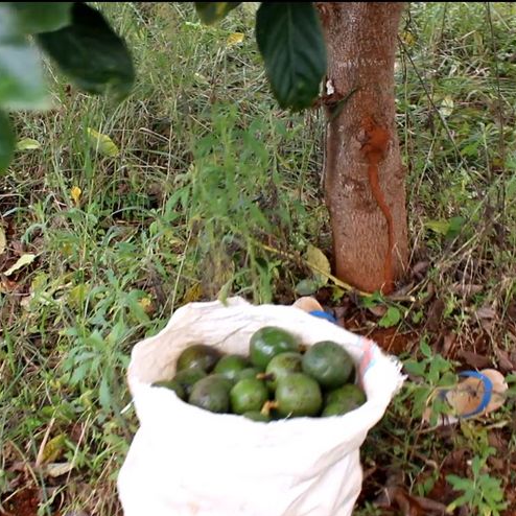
| true length of the pile of avocado | 0.40 m |
| distance from camera to the white fabric bag | 1.70 m |
| object width the blue and white flip-flop at x=470, y=396 | 0.11 m |
| the blue and white flip-flop at x=470, y=396 camera range | 2.15 m |
| measured depth of the pile of avocado | 1.93 m |
